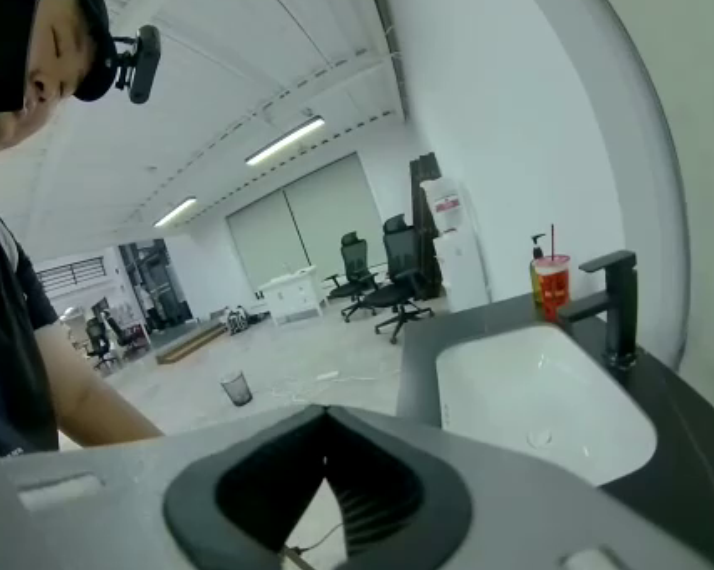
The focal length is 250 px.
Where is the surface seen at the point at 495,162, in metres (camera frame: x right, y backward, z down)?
(0.616, -0.989, -0.526)

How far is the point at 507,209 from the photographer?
1053mm

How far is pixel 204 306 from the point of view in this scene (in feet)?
15.086

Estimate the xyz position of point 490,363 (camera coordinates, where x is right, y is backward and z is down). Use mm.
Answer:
(305, -536, 176)

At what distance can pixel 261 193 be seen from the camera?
4210 millimetres

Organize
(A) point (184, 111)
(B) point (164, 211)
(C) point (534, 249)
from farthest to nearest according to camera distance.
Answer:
(B) point (164, 211) > (A) point (184, 111) > (C) point (534, 249)

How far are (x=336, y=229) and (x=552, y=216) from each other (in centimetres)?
394.7

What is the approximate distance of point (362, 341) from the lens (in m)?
2.647

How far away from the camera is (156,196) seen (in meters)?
3.115

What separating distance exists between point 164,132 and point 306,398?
297.6 cm

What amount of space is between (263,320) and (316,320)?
146.3 cm

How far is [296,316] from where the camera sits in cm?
414.6

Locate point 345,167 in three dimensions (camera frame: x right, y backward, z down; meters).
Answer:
(-0.174, -4.139, -2.029)

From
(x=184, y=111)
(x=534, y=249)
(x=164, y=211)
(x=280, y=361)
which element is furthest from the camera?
(x=164, y=211)

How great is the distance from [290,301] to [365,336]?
5.999 feet

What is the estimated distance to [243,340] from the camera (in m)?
3.904

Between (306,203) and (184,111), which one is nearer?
(184,111)

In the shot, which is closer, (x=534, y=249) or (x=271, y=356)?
(x=534, y=249)

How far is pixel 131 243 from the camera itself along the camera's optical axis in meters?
3.313

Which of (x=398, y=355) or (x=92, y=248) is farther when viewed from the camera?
(x=92, y=248)

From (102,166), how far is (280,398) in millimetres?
3115

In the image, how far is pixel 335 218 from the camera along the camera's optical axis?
4367 millimetres

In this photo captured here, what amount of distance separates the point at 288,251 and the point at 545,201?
13.960 feet
